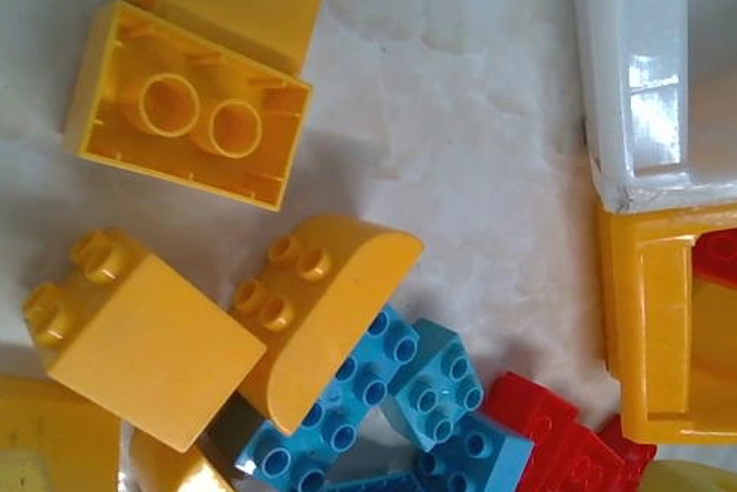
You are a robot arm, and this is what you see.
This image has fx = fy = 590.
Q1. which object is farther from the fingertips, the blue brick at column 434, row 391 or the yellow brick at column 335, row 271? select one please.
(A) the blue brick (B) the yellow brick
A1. (A)

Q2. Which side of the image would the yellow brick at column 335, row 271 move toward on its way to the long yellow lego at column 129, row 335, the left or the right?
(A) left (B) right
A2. (A)

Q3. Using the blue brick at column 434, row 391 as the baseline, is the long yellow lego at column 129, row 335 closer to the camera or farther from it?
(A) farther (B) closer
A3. (B)

